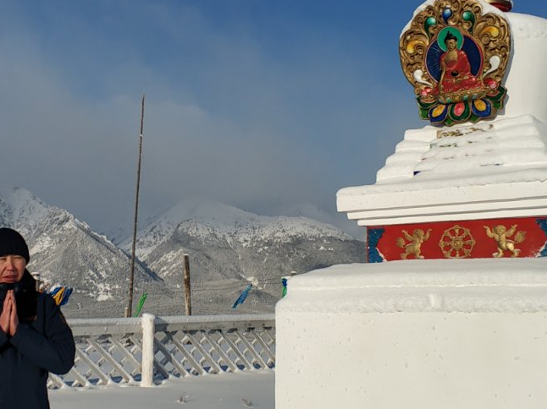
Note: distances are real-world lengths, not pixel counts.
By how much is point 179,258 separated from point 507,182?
5905 centimetres

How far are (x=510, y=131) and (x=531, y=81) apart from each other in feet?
1.15

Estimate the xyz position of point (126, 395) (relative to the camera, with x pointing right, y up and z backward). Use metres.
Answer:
(-1.79, -2.33, -9.68)

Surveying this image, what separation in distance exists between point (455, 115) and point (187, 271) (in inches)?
649

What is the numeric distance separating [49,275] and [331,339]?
56.8 meters

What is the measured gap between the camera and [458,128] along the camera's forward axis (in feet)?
13.4

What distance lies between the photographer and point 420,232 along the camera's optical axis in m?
3.83

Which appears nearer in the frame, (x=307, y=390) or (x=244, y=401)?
(x=307, y=390)

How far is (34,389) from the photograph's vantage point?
2900 mm

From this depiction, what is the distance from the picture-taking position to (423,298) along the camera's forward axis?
11.0 ft

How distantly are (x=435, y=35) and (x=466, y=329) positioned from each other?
1.61 m

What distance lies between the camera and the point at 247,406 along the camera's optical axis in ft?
33.1

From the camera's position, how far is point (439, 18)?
418cm

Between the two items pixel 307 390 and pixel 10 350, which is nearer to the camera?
pixel 10 350

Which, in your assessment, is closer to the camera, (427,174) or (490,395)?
(490,395)

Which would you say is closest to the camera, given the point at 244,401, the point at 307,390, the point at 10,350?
the point at 10,350

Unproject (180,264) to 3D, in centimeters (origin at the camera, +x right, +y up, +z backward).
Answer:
(-702, -453, -6004)

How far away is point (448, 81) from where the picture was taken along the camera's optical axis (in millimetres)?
4139

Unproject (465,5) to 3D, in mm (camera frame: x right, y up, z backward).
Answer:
(911, 971, -4100)

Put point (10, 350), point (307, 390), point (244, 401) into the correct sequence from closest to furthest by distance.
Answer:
1. point (10, 350)
2. point (307, 390)
3. point (244, 401)

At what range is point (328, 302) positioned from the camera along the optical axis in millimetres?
3574

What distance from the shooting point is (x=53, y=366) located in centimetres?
284

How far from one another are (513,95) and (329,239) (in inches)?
2175
